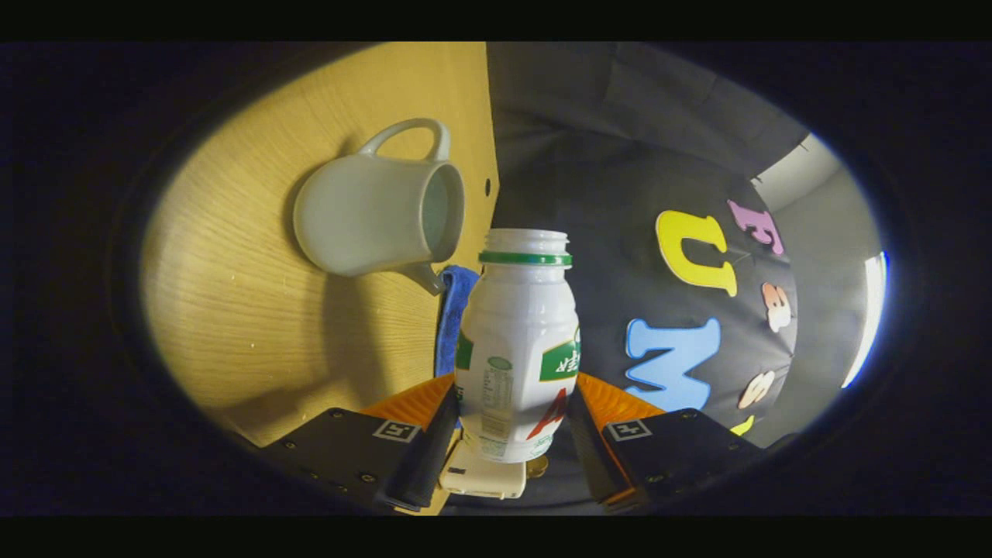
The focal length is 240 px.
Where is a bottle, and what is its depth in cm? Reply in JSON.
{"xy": [518, 351], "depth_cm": 9.1}
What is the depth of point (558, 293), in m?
0.10
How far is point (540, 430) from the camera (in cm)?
10.4
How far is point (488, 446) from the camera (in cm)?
10.8
